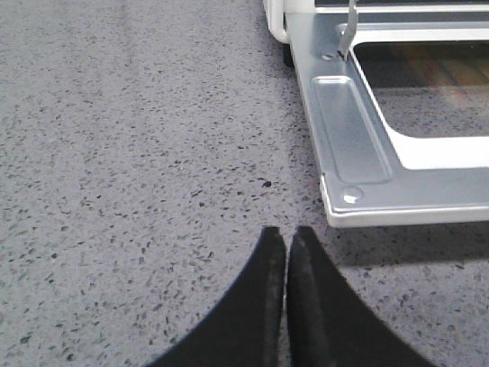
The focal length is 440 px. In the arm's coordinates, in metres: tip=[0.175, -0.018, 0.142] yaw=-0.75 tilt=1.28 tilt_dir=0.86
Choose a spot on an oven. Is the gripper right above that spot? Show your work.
Oven: pixel (433, 41)
Going straight down, the gripper lands at: (296, 344)
Gap right in the image ≈ 0.080 m
Gap up in the image ≈ 0.159 m
Image right, in the arm's axes = (cos(yaw), sin(yaw)) = (cos(-0.75), sin(-0.75)) = (0.732, -0.682)
Image up, in the arm's axes = (-sin(yaw), cos(yaw)) = (0.682, 0.732)
Move = gap right × image right + gap up × image up = 0.080 × (0.732, -0.682) + 0.159 × (0.682, 0.732) = (0.167, 0.062) m
New position = tip + move = (0.175, -0.018) + (0.167, 0.062) = (0.342, 0.044) m
Distance to move = √(0.167² + 0.062²) = 0.178 m
Lined up (within 0.02 m)? 0.178 ≥ 0.02, so no
